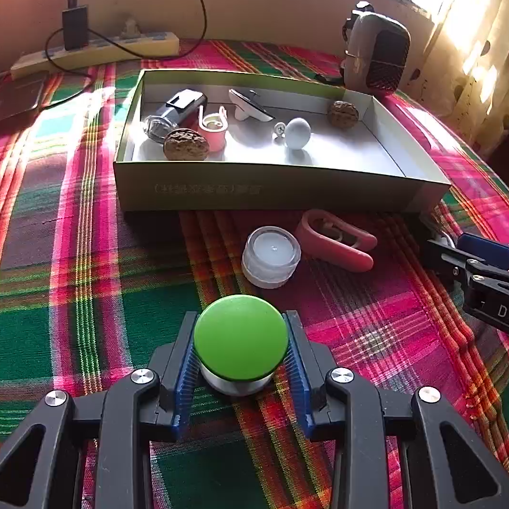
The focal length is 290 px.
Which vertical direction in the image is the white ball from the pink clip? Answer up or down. up
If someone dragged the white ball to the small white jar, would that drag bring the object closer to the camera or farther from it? closer
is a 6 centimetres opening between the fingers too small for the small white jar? nope
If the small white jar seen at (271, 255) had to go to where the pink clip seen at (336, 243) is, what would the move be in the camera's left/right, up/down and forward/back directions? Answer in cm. right 3.6 centimetres, then up 0.6 centimetres, then forward 1.1 centimetres
